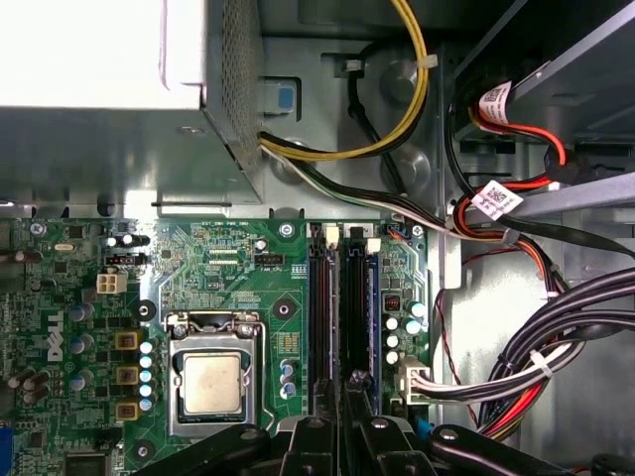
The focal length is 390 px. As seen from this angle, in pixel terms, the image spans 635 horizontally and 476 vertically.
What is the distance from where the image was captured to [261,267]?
0.22 meters

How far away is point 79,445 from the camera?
20.7 centimetres

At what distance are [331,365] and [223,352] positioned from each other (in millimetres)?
58

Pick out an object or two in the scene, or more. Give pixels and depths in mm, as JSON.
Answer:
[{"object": "processor", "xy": [211, 382], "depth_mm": 207}]

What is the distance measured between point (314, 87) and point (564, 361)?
18.9cm

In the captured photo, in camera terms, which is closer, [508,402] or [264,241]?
[508,402]

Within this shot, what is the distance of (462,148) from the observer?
0.756ft

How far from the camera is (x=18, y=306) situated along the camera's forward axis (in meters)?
0.21

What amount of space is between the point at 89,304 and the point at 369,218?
0.524 ft

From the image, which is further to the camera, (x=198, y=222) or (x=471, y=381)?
(x=471, y=381)

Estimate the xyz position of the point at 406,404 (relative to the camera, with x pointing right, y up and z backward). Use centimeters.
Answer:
(4.7, -8.4, -20.4)

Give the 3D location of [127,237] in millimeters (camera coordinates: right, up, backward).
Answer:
(-98, 3, -204)

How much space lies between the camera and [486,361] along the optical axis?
0.24 meters

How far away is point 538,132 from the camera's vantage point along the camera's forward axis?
152 millimetres

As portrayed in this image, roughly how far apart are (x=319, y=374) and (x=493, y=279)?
0.12 meters

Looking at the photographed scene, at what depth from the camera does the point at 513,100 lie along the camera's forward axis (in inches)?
6.56

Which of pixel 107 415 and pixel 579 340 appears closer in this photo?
pixel 579 340

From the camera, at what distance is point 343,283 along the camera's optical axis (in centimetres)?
21.3
